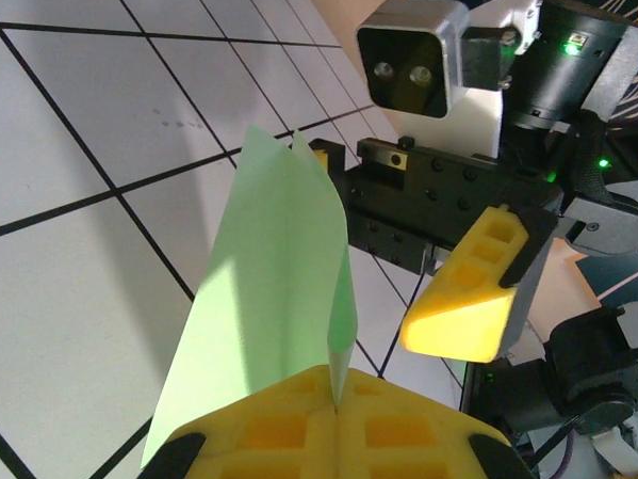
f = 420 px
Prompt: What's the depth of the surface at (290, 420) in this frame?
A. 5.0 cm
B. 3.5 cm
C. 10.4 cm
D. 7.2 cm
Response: D

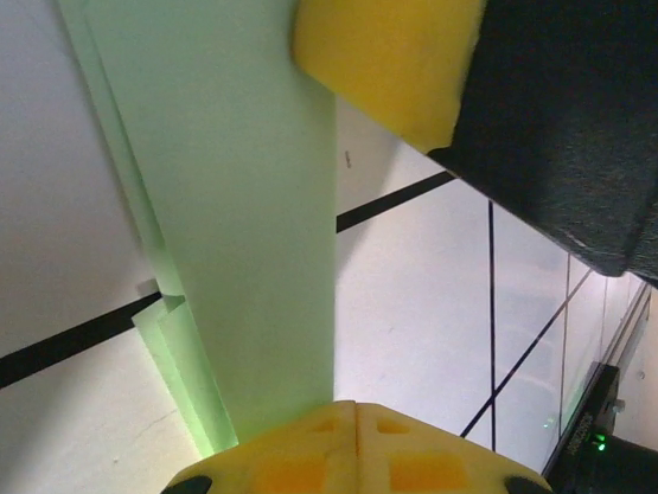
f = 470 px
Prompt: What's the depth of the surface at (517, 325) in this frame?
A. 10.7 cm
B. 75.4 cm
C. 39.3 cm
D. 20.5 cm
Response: D

